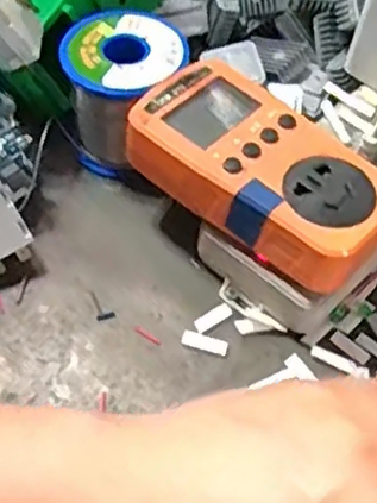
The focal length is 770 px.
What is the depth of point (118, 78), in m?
0.396
